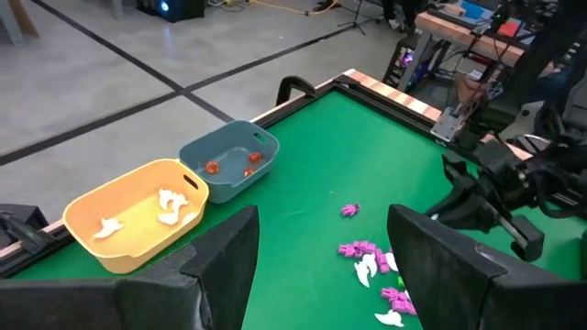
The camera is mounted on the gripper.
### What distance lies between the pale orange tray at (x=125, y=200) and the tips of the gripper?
38.7 centimetres

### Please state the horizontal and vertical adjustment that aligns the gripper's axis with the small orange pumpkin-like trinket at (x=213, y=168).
15.4 centimetres left, 11.9 centimetres down

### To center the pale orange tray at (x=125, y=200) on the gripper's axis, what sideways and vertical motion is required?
24.7 centimetres left, 12.6 centimetres down

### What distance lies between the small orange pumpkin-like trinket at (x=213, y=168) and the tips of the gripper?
42.6 centimetres

